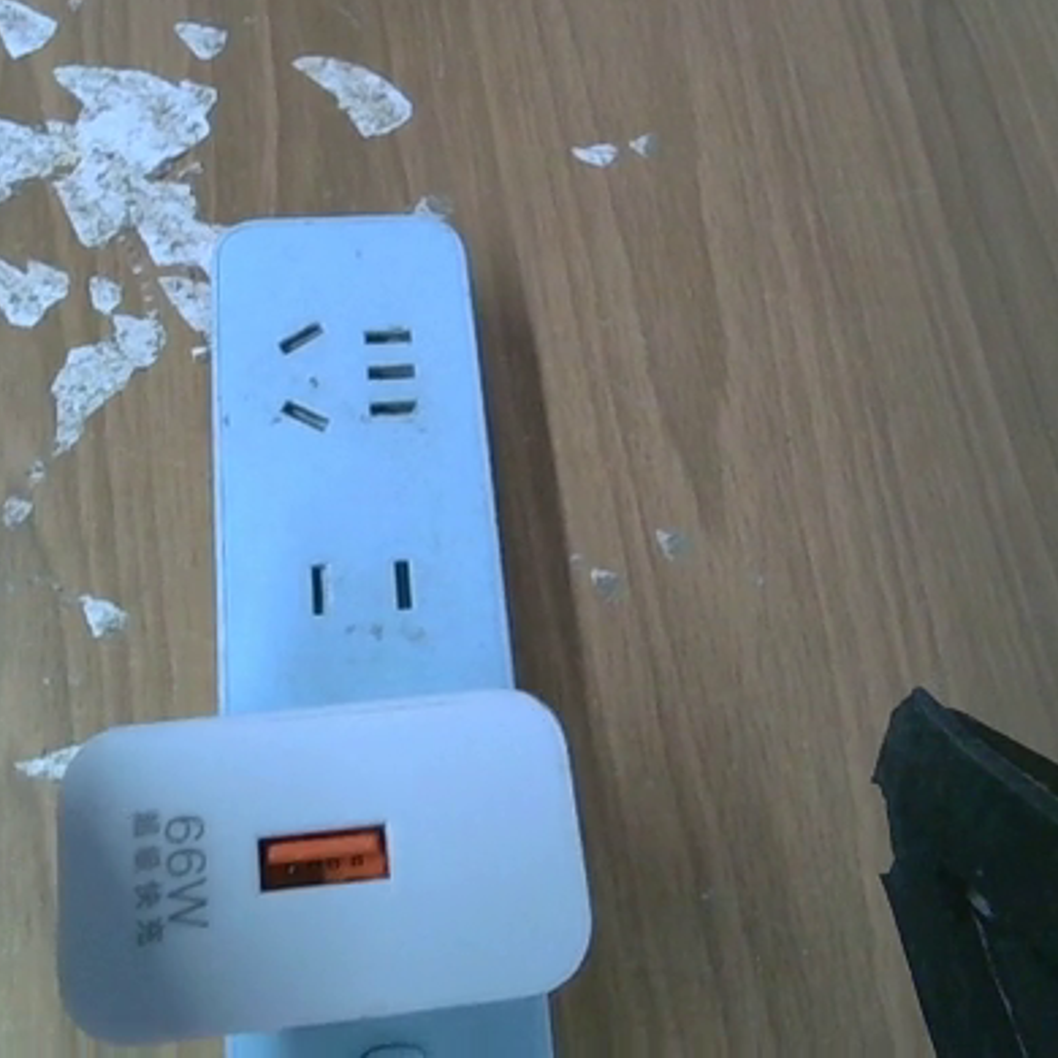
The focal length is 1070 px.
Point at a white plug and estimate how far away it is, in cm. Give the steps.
Position in the image: (343, 861)
Endpoints: (61, 892), (579, 840)
Apparent span = √((579 − 61)² + (892 − 840)²) = 521 px
True span ≈ 4.9 cm
Distance = focal length × true span ÷ apparent span = 1070 × 4.9 ÷ 521 = 10.1 cm
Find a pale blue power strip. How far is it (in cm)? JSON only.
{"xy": [354, 500], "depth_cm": 16.6}
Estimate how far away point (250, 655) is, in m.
0.16
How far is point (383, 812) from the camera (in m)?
0.10
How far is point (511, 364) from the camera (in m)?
0.21
